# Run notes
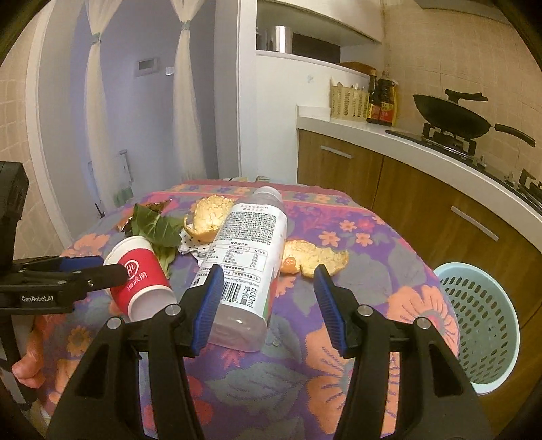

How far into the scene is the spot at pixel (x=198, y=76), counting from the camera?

75.7 cm

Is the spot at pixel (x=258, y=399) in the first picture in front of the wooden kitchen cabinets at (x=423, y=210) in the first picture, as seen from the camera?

yes

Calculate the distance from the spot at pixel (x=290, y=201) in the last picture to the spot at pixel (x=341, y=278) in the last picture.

17.7 cm

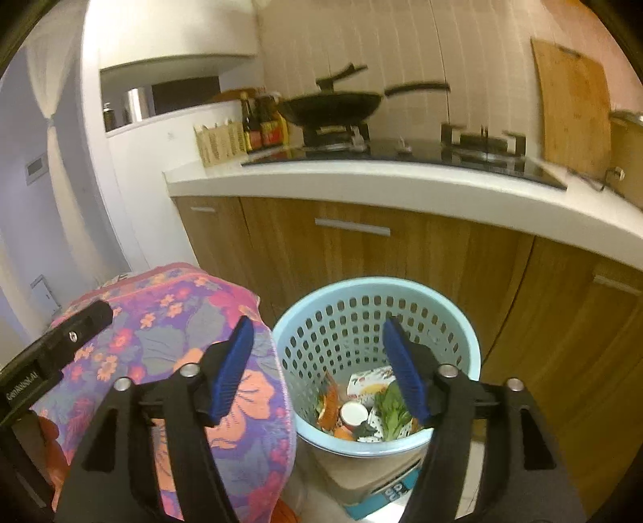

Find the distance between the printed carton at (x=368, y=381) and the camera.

38.3 cm

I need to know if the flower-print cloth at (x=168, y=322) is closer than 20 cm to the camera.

no

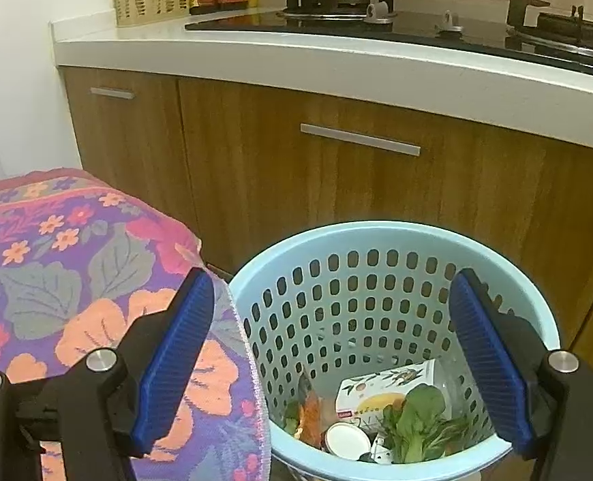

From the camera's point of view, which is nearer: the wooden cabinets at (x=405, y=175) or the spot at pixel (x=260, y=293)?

the spot at pixel (x=260, y=293)

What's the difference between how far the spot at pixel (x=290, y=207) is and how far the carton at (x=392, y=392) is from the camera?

15.2 cm

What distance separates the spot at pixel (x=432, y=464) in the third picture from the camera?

21.0 cm

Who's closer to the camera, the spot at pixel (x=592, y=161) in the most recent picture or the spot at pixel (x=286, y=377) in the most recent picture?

the spot at pixel (x=592, y=161) in the most recent picture

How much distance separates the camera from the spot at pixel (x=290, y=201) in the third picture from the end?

35.4 cm

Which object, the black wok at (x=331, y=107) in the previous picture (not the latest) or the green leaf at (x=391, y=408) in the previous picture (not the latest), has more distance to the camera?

the black wok

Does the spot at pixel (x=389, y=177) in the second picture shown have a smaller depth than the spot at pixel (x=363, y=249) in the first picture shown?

no

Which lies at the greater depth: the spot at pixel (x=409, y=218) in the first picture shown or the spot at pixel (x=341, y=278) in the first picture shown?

the spot at pixel (x=409, y=218) in the first picture shown

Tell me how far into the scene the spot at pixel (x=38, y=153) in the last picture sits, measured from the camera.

76.3 cm

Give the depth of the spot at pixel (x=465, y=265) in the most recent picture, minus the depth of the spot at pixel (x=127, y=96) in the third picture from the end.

-94.5 cm

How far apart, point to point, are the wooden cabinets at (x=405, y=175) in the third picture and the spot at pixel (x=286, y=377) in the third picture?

25.2 cm

